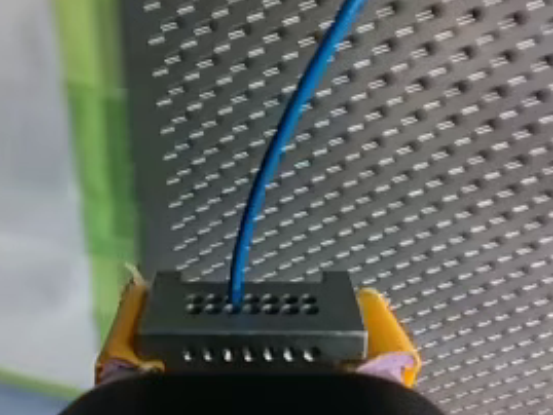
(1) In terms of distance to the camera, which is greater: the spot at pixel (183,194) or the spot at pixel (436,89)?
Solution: The spot at pixel (183,194)
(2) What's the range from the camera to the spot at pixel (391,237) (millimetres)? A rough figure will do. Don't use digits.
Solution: Four hundred fourteen millimetres
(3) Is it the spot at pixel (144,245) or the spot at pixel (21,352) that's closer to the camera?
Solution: The spot at pixel (144,245)
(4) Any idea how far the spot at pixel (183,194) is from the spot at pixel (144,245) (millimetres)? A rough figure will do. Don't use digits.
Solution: Sixty-five millimetres
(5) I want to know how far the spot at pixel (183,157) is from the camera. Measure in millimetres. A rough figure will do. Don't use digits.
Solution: Four hundred eleven millimetres
